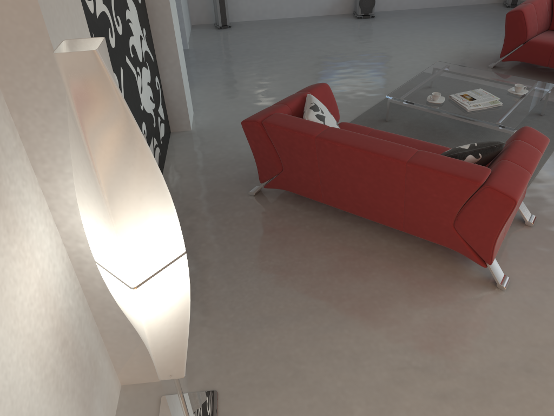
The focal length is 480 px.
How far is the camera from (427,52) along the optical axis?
6161 mm

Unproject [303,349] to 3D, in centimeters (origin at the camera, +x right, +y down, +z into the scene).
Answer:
(14, 76, 258)

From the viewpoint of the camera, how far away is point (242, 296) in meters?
2.91

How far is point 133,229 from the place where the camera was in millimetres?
1451

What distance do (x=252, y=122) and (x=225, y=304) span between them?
3.96 feet

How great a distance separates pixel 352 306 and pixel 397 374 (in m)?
0.49

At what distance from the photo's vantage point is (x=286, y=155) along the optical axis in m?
3.23

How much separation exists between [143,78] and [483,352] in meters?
2.95

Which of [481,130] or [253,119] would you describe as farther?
[481,130]

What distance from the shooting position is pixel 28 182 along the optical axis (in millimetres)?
1645

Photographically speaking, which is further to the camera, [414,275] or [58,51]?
[414,275]

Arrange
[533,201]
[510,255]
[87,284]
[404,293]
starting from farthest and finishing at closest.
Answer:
1. [533,201]
2. [510,255]
3. [404,293]
4. [87,284]

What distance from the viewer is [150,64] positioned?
3.98 m

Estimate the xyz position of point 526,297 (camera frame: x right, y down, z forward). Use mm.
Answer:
(1459, 520, 2804)

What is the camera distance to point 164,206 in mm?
1509

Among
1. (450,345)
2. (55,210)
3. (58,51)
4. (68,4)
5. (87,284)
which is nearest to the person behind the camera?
(58,51)

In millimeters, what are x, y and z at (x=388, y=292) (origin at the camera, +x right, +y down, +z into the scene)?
(671, 509, 2882)

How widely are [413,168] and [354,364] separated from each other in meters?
1.10

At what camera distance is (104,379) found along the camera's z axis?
7.27 ft

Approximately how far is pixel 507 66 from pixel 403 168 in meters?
3.86

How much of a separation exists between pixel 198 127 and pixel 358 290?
2603 mm

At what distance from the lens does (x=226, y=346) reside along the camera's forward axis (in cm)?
262
